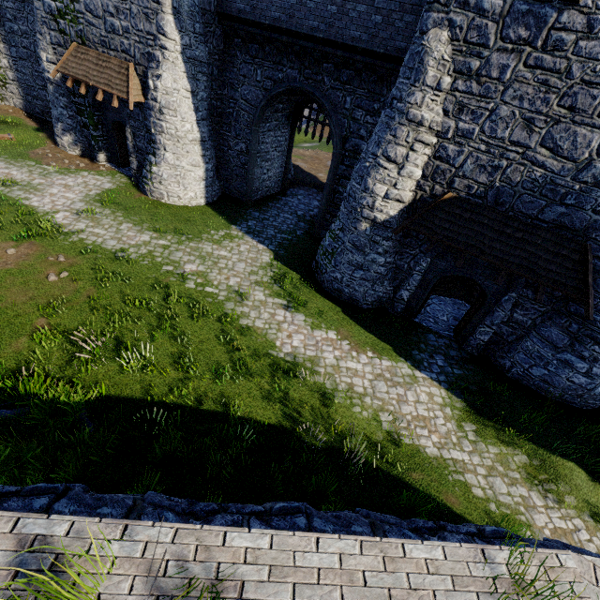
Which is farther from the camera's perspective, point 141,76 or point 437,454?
point 141,76

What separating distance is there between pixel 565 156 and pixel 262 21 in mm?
12945

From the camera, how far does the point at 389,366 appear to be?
35.1 ft

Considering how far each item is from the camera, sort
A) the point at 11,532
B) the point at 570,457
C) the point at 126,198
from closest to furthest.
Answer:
1. the point at 11,532
2. the point at 570,457
3. the point at 126,198

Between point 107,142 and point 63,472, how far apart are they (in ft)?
64.2

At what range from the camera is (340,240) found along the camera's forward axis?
40.6ft

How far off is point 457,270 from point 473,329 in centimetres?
265

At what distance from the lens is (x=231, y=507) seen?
3.64m

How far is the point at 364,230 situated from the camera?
455 inches

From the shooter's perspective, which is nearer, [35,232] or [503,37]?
[503,37]

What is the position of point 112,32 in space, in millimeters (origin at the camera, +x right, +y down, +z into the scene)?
(-8636, -12358, 13852)

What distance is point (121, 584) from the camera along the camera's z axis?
81.0 inches

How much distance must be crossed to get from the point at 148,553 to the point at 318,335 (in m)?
9.23

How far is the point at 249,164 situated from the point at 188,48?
552 centimetres

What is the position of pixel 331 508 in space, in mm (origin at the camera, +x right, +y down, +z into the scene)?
(682, 4528, 6512)

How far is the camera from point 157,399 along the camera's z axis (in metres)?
8.10

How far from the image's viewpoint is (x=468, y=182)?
32.0ft

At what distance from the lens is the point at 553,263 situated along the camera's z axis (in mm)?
9125

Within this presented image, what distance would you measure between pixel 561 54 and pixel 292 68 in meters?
10.3

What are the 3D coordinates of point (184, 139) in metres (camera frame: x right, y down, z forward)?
(-5.79, -8.04, 15.00)

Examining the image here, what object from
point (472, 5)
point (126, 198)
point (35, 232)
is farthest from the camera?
point (126, 198)

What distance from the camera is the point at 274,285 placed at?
1298 cm

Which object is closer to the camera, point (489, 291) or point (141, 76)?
point (489, 291)
